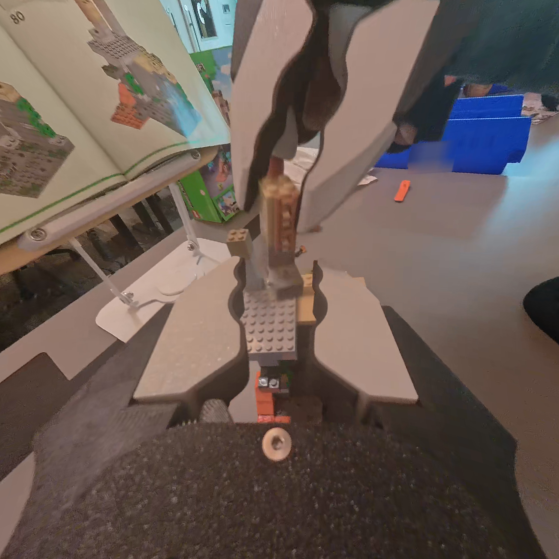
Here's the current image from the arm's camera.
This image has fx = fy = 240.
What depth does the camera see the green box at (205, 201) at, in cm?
approximately 49.0 centimeters
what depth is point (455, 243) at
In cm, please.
approximately 36.6 centimeters
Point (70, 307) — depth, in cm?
approximately 40.6 centimeters
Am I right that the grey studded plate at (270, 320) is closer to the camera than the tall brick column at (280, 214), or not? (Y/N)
N
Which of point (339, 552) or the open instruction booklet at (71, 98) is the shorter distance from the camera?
point (339, 552)
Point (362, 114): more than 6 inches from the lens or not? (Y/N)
N
